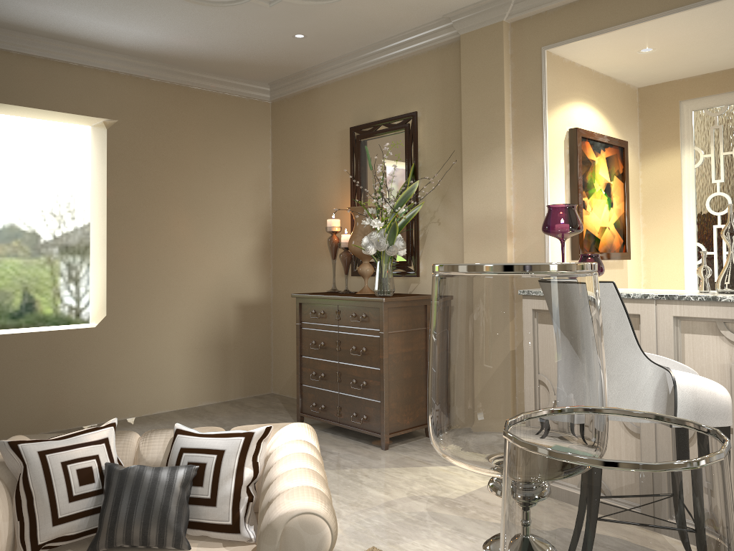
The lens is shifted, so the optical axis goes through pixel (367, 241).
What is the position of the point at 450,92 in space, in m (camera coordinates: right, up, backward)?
(0.48, 0.86, -3.66)

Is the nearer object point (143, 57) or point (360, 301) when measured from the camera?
point (360, 301)

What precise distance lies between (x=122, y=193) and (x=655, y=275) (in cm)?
341

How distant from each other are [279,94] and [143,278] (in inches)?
67.4

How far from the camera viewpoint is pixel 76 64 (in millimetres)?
3969

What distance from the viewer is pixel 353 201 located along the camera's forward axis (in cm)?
420

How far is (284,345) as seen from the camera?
4795 millimetres

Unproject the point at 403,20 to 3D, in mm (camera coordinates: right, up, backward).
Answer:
(213, 1273, -3658)

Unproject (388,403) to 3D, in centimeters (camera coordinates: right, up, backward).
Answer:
(12, -87, -339)

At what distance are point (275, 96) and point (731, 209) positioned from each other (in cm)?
343

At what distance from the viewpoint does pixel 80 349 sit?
3.94 metres

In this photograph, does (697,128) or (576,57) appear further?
(697,128)

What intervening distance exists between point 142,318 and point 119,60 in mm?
1694

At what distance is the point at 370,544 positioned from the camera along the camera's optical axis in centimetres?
225

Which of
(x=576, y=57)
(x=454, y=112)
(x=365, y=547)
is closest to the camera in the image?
(x=365, y=547)

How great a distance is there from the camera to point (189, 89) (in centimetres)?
451

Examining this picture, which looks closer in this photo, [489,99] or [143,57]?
[489,99]

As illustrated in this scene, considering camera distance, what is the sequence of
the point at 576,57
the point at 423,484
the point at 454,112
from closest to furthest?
1. the point at 423,484
2. the point at 576,57
3. the point at 454,112

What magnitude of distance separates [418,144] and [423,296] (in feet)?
3.05

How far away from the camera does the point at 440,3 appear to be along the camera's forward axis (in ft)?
11.2

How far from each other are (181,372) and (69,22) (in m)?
2.33

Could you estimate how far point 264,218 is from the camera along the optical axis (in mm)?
4911

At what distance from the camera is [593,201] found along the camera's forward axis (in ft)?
11.3
